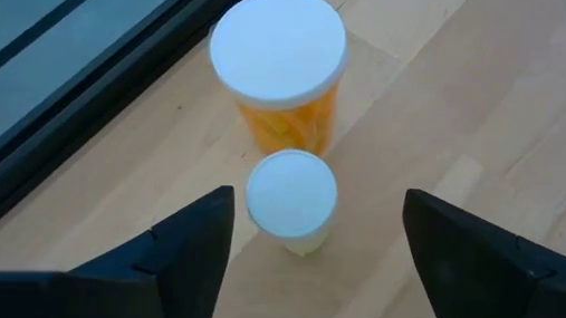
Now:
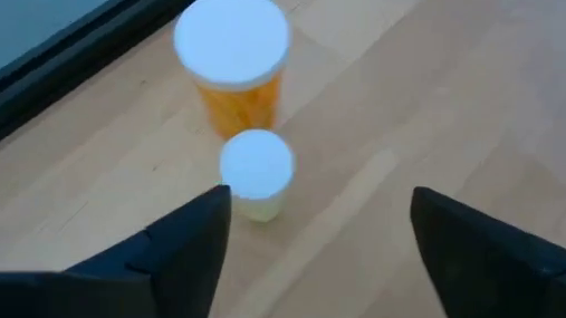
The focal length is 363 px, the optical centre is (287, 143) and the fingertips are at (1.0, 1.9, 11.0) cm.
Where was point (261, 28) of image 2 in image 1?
[312, 29]
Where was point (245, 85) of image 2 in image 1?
[295, 101]
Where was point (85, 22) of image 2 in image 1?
[123, 43]
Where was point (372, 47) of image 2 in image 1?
[433, 41]
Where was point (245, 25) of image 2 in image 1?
[291, 27]
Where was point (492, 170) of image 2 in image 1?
out of view
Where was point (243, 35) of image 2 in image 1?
[291, 39]
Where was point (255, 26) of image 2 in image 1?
[303, 27]
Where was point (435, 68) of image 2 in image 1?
[511, 58]
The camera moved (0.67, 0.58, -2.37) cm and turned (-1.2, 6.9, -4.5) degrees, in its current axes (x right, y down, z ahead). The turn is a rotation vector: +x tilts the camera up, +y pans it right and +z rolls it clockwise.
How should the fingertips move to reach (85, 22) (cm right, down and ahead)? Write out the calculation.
Same point in image 1: (123, 43)
Lens distortion: small, but there's too little parallax to triangulate reliably
Estimated depth ≈ 19.9 cm
Right of the camera = (x − centre x) × depth / focal length = (85 − 287) × 19.9 / 363 = -11.1 cm
Down from the camera = (y − centre y) × depth / focal length = (22 − 143) × 19.9 / 363 = -6.6 cm
Offset = (right, down, depth) − fingertips = (-11.1, -6.6, 19.9) − (1.0, 1.9, 11.0) = (-12.1, -8.5, 8.9) cm
Would closing now pinch that exact spot? no
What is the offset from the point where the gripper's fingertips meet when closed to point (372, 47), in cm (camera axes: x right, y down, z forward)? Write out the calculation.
Same point in image 1: (433, 41)
Lens distortion: small, but there's too little parallax to triangulate reliably
Estimated depth ≈ 22.7 cm
Right of the camera = (x − centre x) × depth / focal length = (372 − 287) × 22.7 / 363 = 5.3 cm
Down from the camera = (y − centre y) × depth / focal length = (47 − 143) × 22.7 / 363 = -6.0 cm
Offset = (right, down, depth) − fingertips = (5.3, -6.0, 22.7) − (1.0, 1.9, 11.0) = (4.3, -7.9, 11.7) cm
Would closing now pinch that exact spot? no
